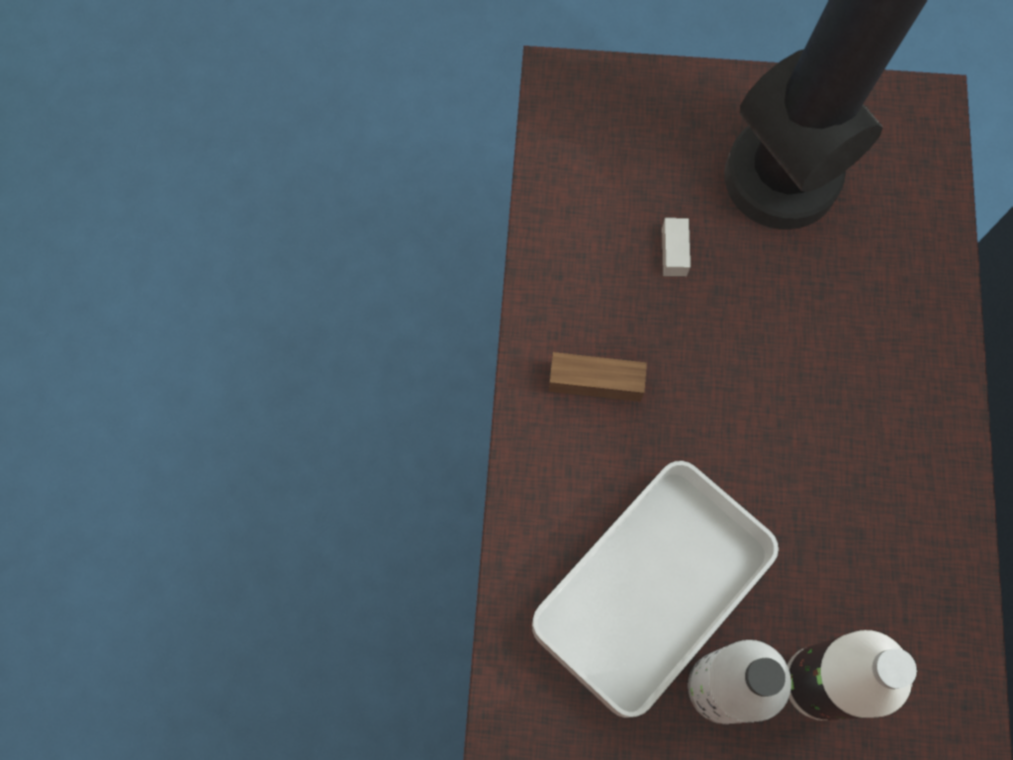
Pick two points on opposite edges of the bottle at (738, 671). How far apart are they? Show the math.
Physical span ≈ 6.5 cm
Edges: (736, 642), (742, 722)
Apparent span = √((742 − 736)² + (722 − 642)²) = 80 px
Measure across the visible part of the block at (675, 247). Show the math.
Physical span ≈ 6.3 cm
Edges: (675, 218), (676, 275)
Apparent span = √((676 − 675)² + (275 − 218)²) = 57 px
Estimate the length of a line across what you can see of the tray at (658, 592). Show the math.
Physical span ≈ 14.0 cm
Edges: (599, 541), (708, 636)
Apparent span = √((708 − 599)² + (636 − 541)²) = 145 px
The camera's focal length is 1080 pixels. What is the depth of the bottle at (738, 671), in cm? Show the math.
Depth = focal length × physical span ÷ apparent span = 1080 × 6.5 ÷ 80 = 87.8 cm
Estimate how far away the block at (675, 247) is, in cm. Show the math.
Depth = focal length × physical span ÷ apparent span = 1080 × 6.3 ÷ 57 = 119.4 cm
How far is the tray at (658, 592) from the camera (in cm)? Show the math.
Depth = focal length × physical span ÷ apparent span = 1080 × 14.0 ÷ 145 = 104.3 cm
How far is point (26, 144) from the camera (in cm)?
212.3
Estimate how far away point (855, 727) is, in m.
1.031
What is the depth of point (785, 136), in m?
1.070
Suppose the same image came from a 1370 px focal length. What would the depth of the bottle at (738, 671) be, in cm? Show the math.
Depth = focal length × physical span ÷ apparent span = 1370 × 6.5 ÷ 80 = 111.3 cm
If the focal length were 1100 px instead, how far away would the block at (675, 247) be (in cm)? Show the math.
Depth = focal length × physical span ÷ apparent span = 1100 × 6.3 ÷ 57 = 121.6 cm
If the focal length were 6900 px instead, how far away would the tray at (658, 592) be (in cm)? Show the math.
Depth = focal length × physical span ÷ apparent span = 6900 × 14.0 ÷ 145 = 666.2 cm
